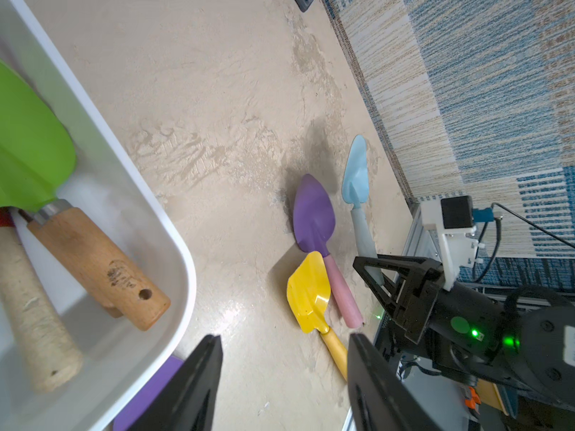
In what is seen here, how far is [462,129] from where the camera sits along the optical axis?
473mm

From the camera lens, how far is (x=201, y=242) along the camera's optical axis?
0.755 ft

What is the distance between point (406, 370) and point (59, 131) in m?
0.595

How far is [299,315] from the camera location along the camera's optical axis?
0.938 ft

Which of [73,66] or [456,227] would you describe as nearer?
[73,66]

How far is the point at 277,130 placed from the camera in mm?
313

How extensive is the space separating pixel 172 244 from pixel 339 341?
26.7cm

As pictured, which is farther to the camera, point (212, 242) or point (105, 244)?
point (212, 242)

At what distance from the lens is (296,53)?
35.7 centimetres

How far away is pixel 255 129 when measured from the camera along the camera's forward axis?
290mm

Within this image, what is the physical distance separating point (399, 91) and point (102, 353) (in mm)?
589

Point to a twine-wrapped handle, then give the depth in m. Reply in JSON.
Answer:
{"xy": [23, 298], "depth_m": 0.131}

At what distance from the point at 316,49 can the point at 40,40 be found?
0.363 metres

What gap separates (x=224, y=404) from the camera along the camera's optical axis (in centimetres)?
22.9

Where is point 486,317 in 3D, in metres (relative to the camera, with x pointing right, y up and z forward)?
(0.201, -0.096, 0.246)

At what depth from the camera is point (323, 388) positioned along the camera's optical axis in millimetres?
321

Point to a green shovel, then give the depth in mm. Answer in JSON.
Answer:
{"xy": [0, 123], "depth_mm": 136}

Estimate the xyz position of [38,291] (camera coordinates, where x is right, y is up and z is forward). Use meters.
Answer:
(-0.141, -0.040, 0.136)

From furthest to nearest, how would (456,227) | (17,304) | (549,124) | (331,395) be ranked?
(549,124), (331,395), (456,227), (17,304)
